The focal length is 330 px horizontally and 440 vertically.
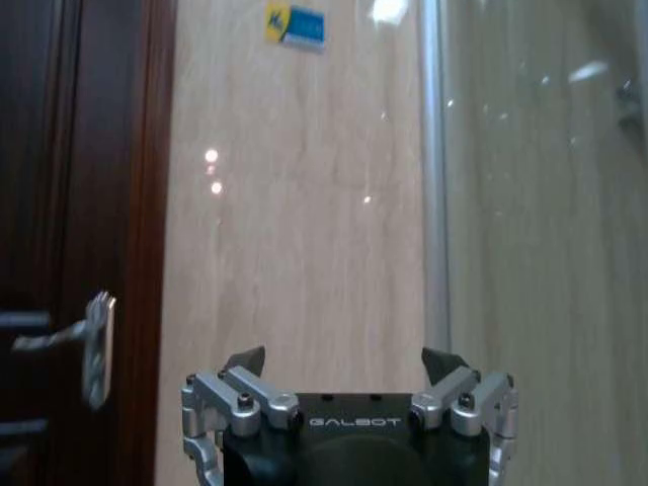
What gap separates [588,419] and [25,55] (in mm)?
1297

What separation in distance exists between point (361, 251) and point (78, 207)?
0.53m

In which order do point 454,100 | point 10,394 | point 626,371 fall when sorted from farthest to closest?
point 626,371, point 454,100, point 10,394

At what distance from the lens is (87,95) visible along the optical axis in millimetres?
610

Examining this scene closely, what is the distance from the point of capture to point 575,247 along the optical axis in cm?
81.8

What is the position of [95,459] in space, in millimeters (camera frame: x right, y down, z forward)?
(-402, 275, 563)

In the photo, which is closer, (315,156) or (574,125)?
(315,156)

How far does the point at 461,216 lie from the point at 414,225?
109mm

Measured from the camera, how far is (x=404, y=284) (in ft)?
2.19

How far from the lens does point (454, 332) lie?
0.67 meters

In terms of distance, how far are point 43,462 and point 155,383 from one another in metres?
0.24

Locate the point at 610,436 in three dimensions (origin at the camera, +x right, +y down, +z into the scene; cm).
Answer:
(66.0, 33.3, 76.3)

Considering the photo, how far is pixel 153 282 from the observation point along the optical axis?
51.1 centimetres

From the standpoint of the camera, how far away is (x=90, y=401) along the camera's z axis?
1.852 ft

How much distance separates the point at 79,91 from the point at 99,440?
47.7 centimetres

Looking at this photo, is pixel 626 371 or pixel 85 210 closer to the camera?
pixel 85 210

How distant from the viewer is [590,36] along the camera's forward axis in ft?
3.00

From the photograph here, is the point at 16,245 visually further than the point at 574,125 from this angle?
No

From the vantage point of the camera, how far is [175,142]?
1.848 feet

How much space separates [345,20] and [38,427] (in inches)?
31.22

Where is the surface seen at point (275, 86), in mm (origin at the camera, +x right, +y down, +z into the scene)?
(-99, -230, 625)

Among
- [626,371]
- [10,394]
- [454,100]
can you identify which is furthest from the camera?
[626,371]

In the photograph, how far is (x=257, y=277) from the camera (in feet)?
1.91
